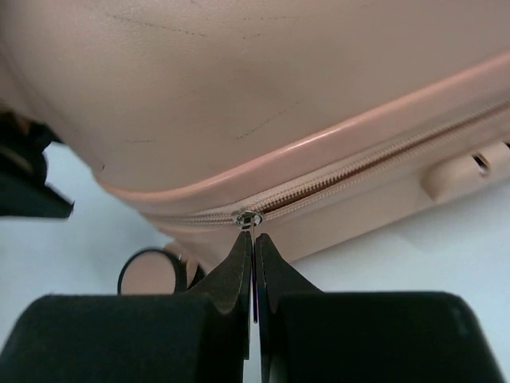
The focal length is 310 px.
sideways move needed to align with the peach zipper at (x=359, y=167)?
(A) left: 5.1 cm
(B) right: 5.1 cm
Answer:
(B) right: 5.1 cm
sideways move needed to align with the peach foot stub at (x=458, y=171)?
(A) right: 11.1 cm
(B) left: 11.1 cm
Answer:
(A) right: 11.1 cm
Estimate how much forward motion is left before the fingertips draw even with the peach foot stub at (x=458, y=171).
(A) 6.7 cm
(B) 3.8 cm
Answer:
(B) 3.8 cm
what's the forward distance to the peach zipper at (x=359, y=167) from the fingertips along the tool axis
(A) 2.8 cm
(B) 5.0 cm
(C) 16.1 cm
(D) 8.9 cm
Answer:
(A) 2.8 cm
